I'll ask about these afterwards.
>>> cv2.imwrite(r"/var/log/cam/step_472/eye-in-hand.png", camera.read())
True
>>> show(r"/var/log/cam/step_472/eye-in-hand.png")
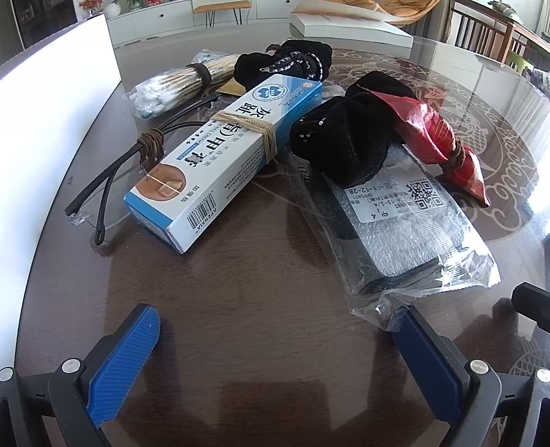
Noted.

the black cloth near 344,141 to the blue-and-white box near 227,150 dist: 2.4 in
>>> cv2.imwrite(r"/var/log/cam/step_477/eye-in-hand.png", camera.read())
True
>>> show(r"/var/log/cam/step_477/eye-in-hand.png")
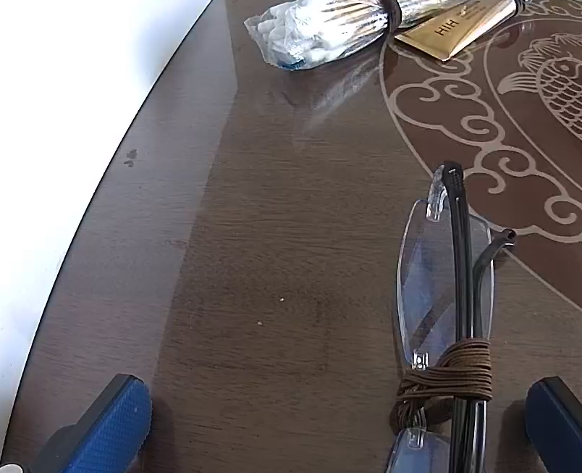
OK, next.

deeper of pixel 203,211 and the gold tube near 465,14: the gold tube near 465,14
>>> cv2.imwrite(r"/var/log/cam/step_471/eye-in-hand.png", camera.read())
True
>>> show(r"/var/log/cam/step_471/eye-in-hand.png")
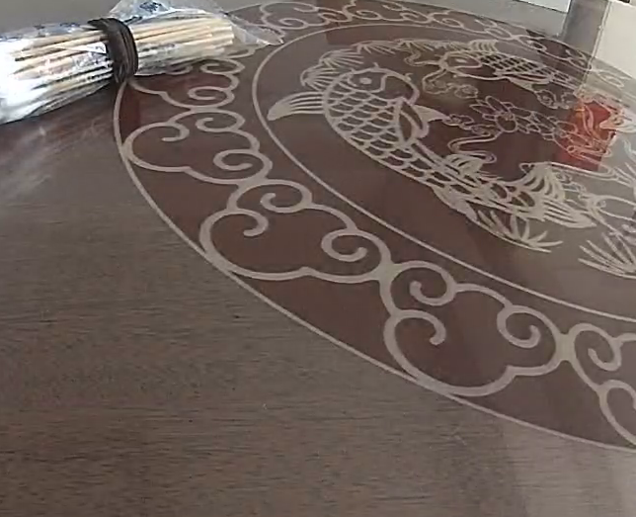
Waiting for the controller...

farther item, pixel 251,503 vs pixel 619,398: pixel 619,398
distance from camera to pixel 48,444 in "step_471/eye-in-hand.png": 4.8 in
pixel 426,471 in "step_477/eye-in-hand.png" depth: 3.9 in
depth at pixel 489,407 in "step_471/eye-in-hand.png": 5.9 in
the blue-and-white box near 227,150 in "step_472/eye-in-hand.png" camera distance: 5.6 in
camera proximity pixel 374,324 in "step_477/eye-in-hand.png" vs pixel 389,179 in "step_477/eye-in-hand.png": pixel 374,324 in "step_477/eye-in-hand.png"
